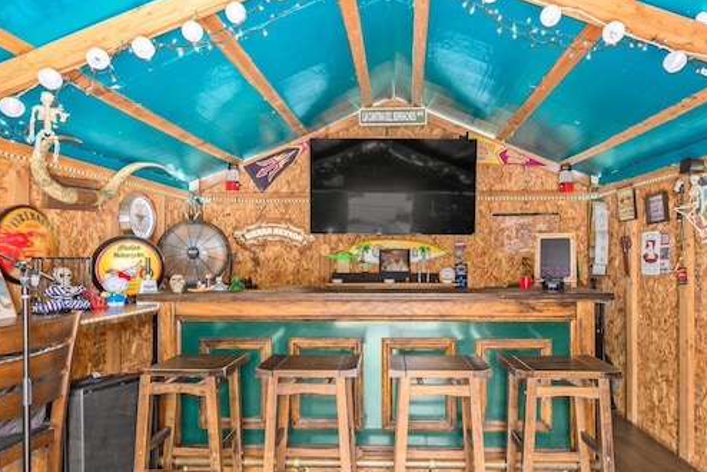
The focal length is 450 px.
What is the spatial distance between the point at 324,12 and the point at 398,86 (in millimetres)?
1784

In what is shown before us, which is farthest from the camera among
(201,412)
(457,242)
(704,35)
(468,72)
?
(457,242)

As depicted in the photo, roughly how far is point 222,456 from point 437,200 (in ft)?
9.57

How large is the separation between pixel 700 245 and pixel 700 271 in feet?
0.56

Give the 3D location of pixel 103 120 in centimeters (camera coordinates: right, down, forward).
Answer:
(-158, -73, 294)

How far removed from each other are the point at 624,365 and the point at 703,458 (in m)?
1.10

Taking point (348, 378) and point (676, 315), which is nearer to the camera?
point (348, 378)

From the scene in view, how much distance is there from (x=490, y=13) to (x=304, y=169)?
3.00 meters

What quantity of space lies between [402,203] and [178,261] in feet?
7.20

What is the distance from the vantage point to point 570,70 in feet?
8.75

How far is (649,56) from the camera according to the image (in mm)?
2199

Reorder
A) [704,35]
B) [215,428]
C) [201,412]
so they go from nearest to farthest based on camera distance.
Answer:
[704,35], [215,428], [201,412]

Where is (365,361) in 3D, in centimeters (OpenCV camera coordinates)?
(8, 77, 271)

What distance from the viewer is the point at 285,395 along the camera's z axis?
241cm

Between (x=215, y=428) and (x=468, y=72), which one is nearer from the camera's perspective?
(x=215, y=428)

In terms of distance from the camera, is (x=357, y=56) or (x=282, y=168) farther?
(x=282, y=168)

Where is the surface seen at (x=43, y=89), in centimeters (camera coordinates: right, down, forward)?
(-157, -74, 237)

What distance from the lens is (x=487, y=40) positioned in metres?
2.72

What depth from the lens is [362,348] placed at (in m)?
2.69

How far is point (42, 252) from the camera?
282 centimetres

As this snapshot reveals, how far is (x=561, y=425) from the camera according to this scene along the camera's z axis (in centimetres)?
259

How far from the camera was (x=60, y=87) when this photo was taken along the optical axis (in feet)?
7.75

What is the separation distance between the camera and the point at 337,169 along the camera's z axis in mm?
4419
